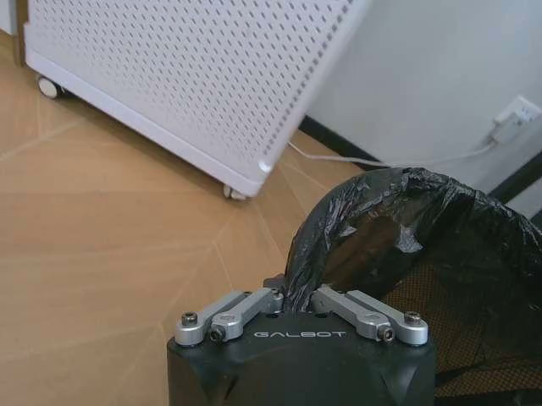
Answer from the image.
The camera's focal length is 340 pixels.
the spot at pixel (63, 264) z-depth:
0.52 meters
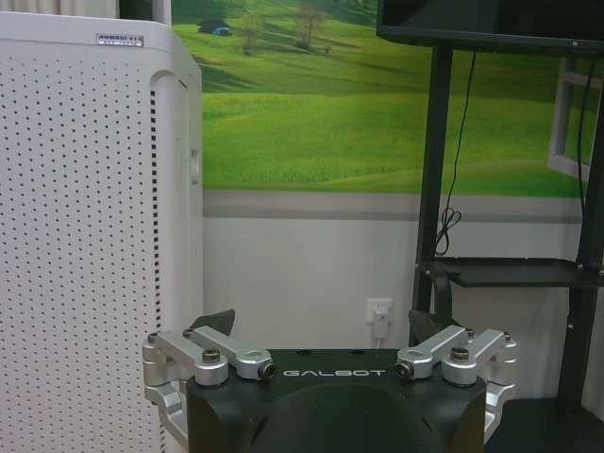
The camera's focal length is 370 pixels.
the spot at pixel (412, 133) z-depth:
1.14 meters
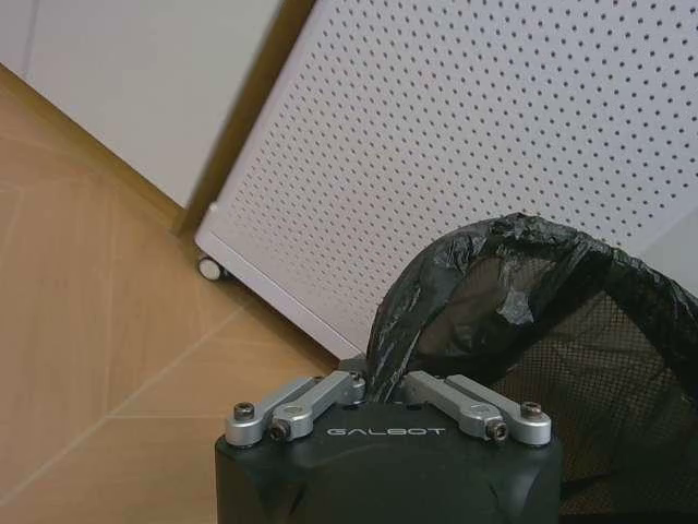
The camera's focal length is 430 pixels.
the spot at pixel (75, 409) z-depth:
0.51 meters
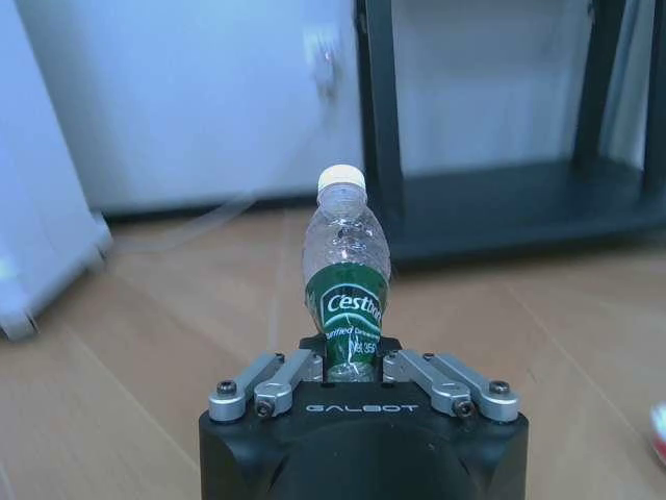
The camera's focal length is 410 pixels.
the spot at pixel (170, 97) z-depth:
0.99 meters
